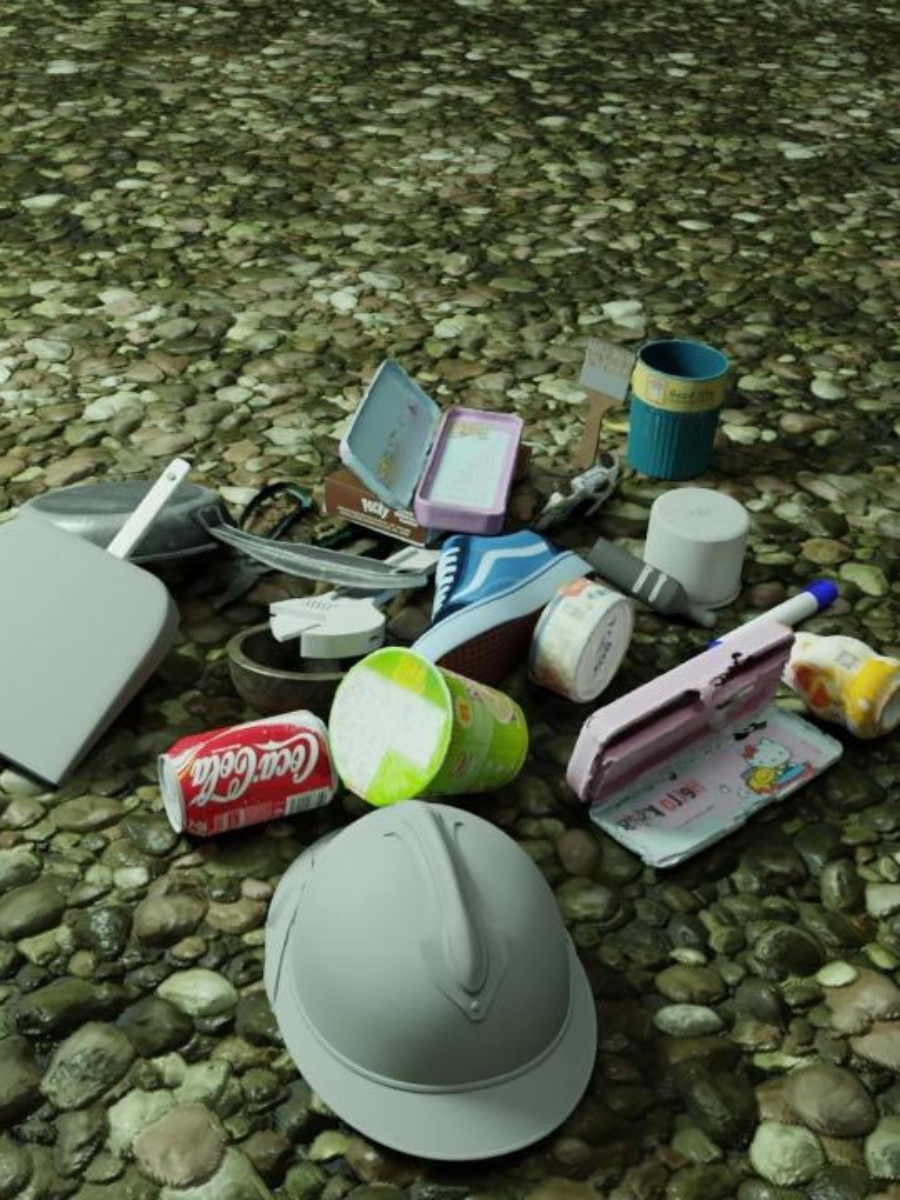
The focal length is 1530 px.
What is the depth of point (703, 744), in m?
0.989
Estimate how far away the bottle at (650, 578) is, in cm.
121.2
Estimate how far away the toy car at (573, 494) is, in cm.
132.9
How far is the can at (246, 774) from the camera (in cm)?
98.7
